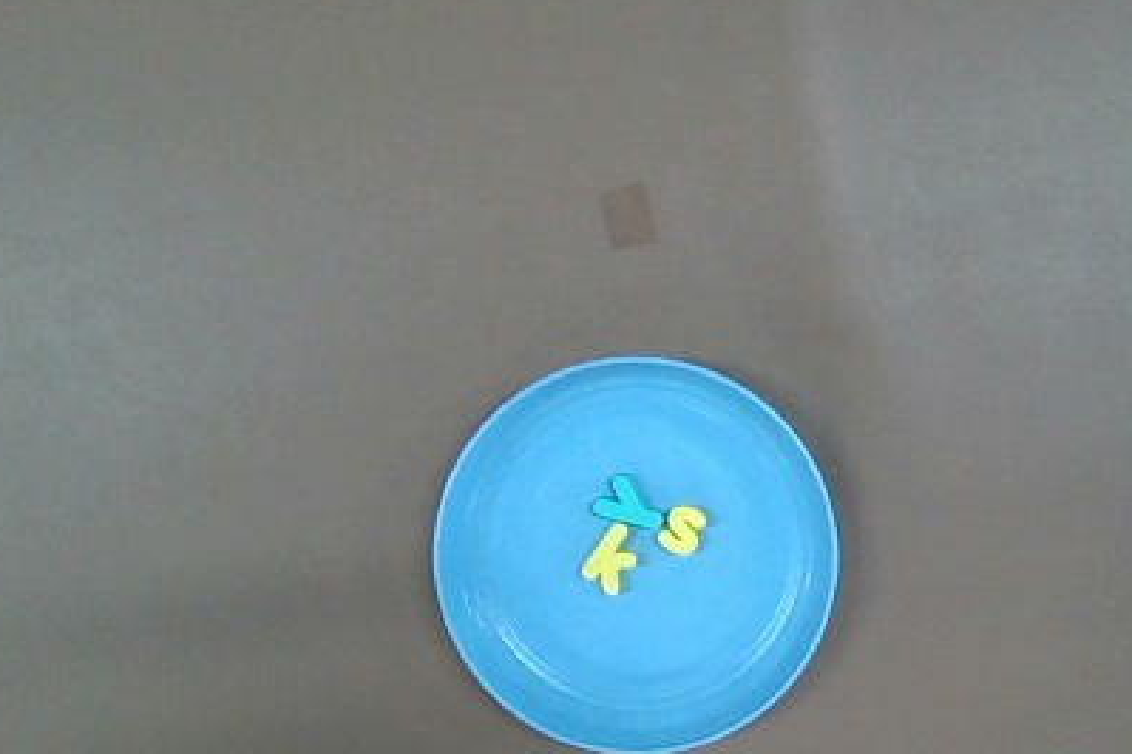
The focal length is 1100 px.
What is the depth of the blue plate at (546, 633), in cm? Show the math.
Actual size ≈ 19.9 cm
Edges: (432, 556), (838, 556)
Apparent size = 838 - 432 = 406 px
Depth = focal length × actual size / apparent size = 1100 × 19.9 / 406 = 53.9 cm
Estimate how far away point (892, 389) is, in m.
0.552
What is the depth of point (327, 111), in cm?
54.1
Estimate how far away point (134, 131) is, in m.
0.543
